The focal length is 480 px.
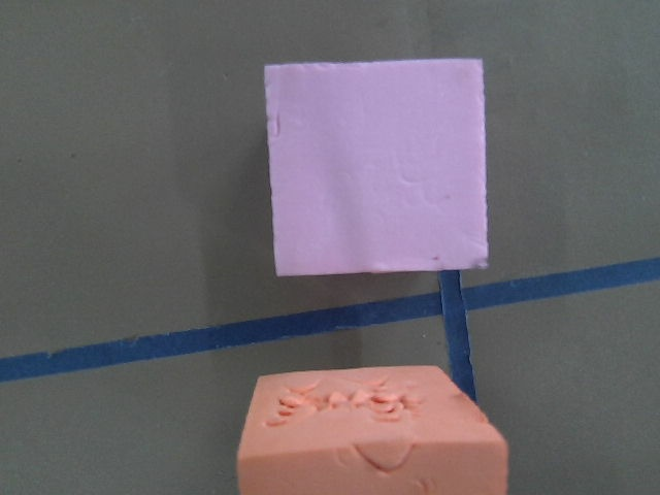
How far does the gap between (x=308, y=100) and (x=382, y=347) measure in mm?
109

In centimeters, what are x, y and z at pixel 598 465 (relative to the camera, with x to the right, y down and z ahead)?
(11.6, 9.4, 20.7)

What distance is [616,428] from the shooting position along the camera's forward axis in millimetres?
206

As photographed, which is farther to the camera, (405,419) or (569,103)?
(569,103)

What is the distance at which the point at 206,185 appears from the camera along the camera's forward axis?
0.627ft

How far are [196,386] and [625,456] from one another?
18.7 centimetres

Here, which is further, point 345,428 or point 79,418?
point 79,418

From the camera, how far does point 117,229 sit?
0.190 meters

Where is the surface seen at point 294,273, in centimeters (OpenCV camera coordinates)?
(-1.0, 0.7, 13.7)

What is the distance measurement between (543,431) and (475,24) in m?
0.172

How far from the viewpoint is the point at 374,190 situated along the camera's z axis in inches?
5.37

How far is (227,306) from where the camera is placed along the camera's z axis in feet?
0.639

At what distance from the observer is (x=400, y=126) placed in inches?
5.33

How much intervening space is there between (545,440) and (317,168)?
15.8 cm

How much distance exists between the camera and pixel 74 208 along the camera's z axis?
0.621 feet

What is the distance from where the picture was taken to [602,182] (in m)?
0.199

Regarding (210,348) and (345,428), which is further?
(210,348)

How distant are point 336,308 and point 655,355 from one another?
0.139 m

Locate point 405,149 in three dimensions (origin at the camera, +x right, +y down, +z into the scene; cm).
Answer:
(2.1, -2.9, 13.6)

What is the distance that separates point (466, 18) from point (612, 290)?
0.128m

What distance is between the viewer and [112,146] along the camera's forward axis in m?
0.188
